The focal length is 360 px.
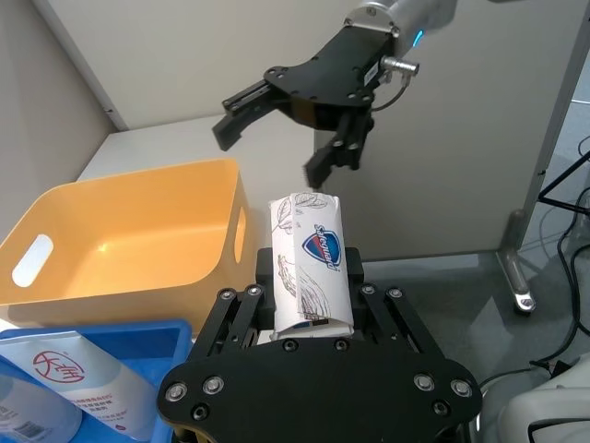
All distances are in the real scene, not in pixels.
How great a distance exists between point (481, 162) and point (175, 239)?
784mm

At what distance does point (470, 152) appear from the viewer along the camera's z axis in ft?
2.986

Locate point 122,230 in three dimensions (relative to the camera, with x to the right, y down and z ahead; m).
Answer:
(-0.277, 0.013, 0.580)

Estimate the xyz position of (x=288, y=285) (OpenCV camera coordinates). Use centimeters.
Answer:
(-0.2, 2.5, 14.1)

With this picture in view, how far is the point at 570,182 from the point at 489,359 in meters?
0.853

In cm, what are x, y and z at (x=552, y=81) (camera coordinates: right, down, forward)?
(55.7, -30.2, 77.2)

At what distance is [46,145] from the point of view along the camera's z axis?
2.306 feet

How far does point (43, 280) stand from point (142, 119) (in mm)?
513

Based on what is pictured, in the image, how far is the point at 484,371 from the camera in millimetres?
999

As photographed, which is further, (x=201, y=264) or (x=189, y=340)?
(x=201, y=264)

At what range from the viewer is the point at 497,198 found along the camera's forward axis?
1.021 meters

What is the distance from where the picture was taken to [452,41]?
721 millimetres

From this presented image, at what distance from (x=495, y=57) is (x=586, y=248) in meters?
0.860

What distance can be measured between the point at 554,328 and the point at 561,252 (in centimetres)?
30.6

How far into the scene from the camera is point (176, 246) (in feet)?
1.853

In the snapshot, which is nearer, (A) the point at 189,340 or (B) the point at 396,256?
(A) the point at 189,340

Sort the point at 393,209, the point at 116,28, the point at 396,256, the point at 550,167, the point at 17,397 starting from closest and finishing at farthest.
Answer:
the point at 17,397 → the point at 116,28 → the point at 393,209 → the point at 396,256 → the point at 550,167

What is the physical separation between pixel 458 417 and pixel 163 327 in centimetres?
33.9

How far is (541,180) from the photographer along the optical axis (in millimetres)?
958

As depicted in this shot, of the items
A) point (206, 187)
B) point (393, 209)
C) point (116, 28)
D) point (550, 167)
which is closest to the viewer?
point (206, 187)

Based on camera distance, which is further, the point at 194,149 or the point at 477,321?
the point at 477,321

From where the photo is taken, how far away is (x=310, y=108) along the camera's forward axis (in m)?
0.249

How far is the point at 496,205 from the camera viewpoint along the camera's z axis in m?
1.038
